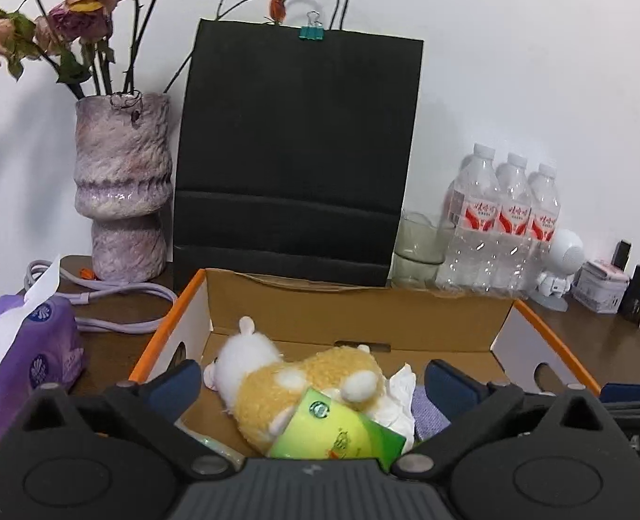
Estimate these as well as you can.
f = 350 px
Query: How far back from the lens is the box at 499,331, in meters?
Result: about 0.350 m
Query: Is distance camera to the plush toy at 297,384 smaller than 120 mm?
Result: no
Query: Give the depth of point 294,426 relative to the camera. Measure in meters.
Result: about 0.170 m
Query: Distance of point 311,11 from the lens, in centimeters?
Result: about 39.0 cm
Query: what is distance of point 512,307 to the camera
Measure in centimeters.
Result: about 33.6 cm
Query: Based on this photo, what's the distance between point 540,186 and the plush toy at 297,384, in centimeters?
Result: about 48.5 cm
